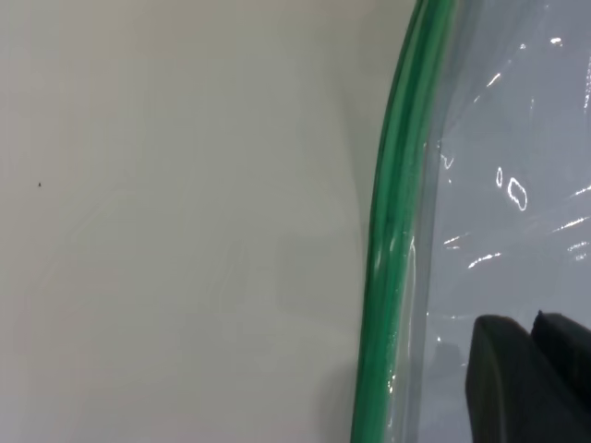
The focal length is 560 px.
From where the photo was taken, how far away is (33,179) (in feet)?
0.806

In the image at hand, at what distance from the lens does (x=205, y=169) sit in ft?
0.756

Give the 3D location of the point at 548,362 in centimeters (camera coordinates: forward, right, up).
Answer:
(10.2, 4.4, -2.4)

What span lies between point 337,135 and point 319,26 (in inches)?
2.09

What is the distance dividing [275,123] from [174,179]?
0.047 meters

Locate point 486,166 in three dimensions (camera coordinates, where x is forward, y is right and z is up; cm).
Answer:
(21.4, 6.9, 2.3)

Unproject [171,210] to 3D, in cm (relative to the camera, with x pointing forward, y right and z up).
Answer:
(22.8, -5.2, 0.7)

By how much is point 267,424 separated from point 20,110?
179mm

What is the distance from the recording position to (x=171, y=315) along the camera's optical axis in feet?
0.703

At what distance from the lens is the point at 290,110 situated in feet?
0.757

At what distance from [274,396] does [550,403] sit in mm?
122

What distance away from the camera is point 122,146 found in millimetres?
242

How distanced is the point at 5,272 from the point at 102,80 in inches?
3.65

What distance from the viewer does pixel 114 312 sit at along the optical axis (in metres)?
0.219

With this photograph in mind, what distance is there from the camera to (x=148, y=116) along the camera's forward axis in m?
0.244

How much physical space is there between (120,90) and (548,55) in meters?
0.178

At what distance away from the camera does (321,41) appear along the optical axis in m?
0.239

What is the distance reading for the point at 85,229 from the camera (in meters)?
0.233
